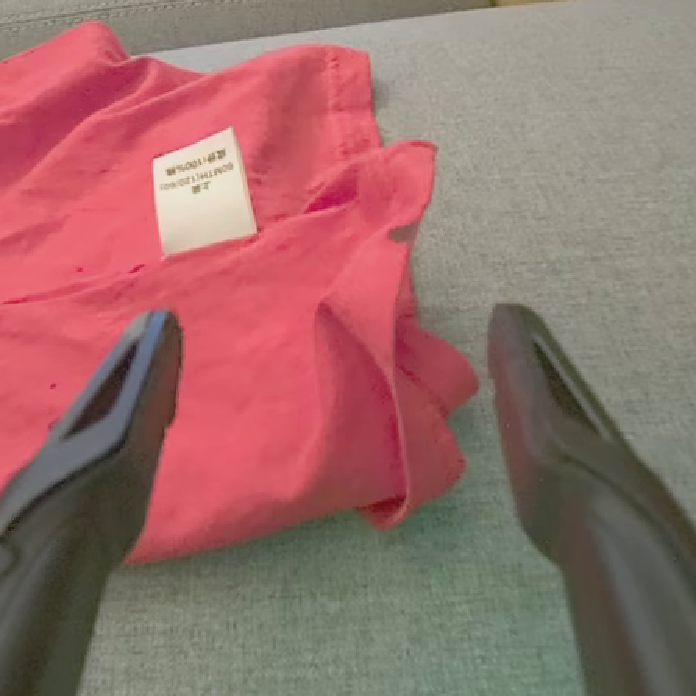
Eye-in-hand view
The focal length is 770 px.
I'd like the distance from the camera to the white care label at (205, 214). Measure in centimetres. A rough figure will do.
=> It's about 21 centimetres away.
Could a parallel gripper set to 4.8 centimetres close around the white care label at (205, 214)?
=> Yes.
